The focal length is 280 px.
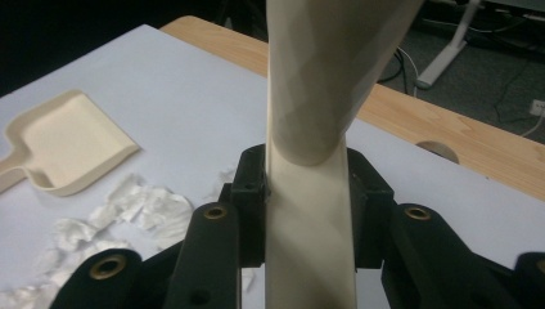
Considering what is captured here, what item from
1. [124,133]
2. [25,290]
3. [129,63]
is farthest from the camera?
[129,63]

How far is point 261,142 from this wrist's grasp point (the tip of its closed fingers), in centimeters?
21.1

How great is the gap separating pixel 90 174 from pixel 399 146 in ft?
1.092

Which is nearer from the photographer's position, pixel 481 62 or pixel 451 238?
pixel 451 238

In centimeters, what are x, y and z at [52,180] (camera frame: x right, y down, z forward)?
(-24.7, 3.0, 31.1)

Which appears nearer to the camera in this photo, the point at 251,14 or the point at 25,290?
the point at 25,290

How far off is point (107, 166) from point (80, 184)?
3.1 cm

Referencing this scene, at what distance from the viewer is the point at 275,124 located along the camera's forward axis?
8.0 cm

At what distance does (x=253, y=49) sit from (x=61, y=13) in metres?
0.450

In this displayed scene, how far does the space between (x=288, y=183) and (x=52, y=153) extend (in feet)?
1.214

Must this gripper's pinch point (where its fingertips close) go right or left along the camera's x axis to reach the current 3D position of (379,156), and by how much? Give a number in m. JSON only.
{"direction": "right", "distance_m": 0.105}

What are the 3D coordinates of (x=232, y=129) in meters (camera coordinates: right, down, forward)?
(-0.049, -0.030, 0.339)

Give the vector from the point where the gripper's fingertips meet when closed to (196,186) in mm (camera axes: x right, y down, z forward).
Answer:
(-88, 27, 179)

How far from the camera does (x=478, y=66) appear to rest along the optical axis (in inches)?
53.20

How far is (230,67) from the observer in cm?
42.0

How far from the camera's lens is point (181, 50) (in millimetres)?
463

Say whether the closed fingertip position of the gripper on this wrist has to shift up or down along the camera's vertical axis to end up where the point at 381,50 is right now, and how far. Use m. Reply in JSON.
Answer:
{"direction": "up", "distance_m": 0.024}

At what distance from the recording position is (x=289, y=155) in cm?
8.6

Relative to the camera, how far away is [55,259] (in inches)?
10.00

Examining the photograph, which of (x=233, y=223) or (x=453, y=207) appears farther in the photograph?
(x=453, y=207)

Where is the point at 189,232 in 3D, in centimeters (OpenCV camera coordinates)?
(-1.9, 1.8, 6.5)

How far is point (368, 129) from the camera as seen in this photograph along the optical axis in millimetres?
320

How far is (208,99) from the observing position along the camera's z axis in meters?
0.378

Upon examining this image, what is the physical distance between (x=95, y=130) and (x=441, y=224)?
1.302 feet

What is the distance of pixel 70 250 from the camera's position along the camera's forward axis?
258 millimetres

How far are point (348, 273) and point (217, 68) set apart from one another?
394 millimetres

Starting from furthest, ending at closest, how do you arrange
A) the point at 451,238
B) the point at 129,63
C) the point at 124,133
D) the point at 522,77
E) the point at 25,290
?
the point at 522,77 > the point at 129,63 > the point at 124,133 > the point at 25,290 > the point at 451,238
